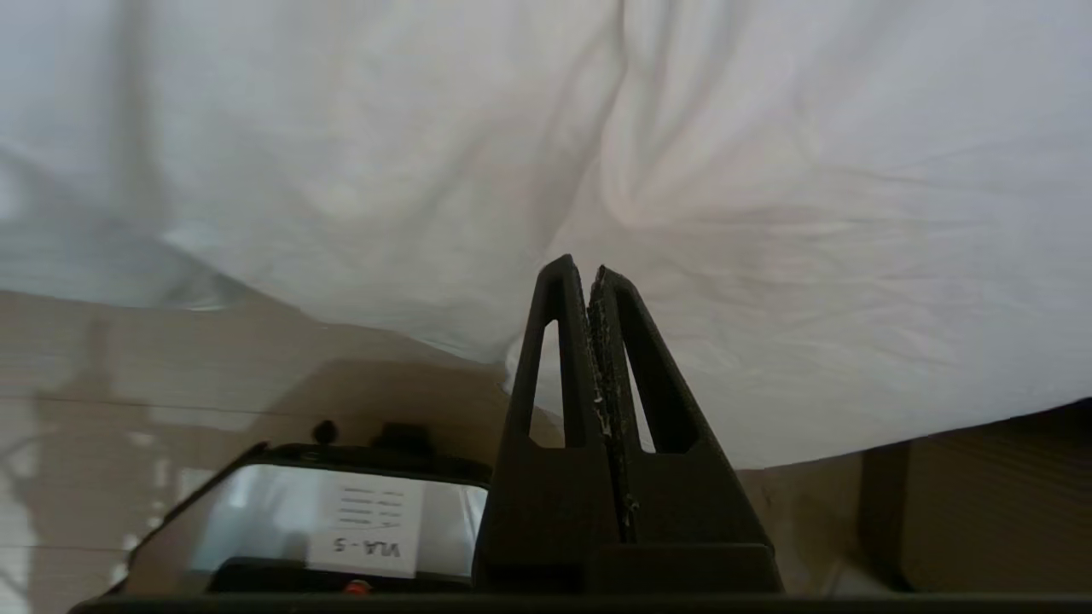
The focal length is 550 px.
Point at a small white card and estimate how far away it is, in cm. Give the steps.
Pixel: (365, 540)
Endpoints: (322, 519), (419, 530)
Apparent size = √((419 − 322)² + (530 − 519)²) = 98 px
Real size ≈ 9.3 cm
Depth = focal length × real size ÷ apparent size = 550 × 9.3 ÷ 98 = 52.2 cm
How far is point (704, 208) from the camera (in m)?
0.202
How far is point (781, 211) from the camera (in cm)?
20.3
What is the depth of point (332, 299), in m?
0.353
